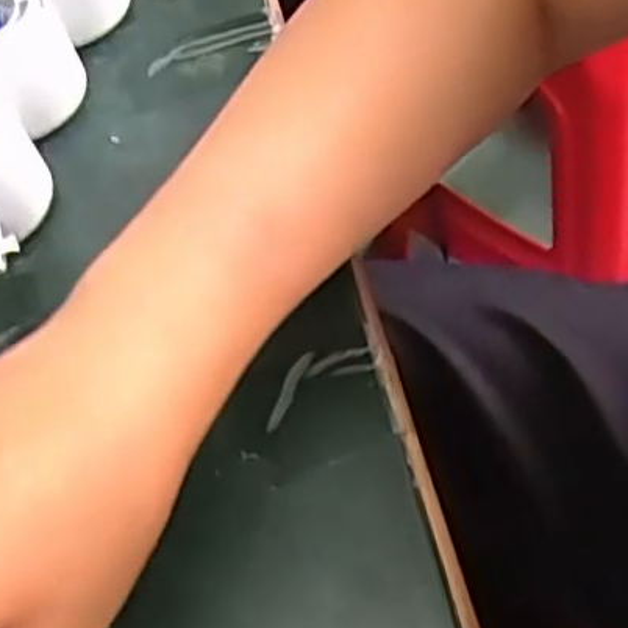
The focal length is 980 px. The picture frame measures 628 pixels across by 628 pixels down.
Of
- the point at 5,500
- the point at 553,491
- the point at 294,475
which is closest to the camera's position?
the point at 5,500

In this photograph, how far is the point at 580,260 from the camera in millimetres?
1030

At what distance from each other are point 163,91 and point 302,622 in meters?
0.24

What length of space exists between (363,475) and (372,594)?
0.125 ft

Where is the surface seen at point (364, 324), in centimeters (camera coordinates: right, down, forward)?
(1.8, 0.3, 34.0)

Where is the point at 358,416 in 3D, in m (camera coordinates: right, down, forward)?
(0.015, 0.033, 0.329)

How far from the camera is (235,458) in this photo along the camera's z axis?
1.084ft

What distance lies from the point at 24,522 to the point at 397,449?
0.12m

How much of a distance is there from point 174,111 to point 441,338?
0.18 metres

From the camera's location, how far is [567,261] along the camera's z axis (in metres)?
1.03

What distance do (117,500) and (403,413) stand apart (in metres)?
0.10

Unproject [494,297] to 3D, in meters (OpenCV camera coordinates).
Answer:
(0.099, -0.009, 0.532)

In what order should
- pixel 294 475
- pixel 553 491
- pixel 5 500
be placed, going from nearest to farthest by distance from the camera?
1. pixel 5 500
2. pixel 294 475
3. pixel 553 491

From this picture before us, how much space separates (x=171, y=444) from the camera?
0.27 metres

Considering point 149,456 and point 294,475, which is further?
point 294,475

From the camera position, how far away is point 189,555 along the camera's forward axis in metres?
0.31

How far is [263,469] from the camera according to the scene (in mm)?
326

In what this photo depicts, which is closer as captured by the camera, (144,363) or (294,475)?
(144,363)

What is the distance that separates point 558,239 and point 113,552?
830 mm

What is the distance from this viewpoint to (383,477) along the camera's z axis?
0.32m

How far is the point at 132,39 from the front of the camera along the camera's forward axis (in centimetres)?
45.5

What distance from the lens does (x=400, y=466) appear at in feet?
1.04
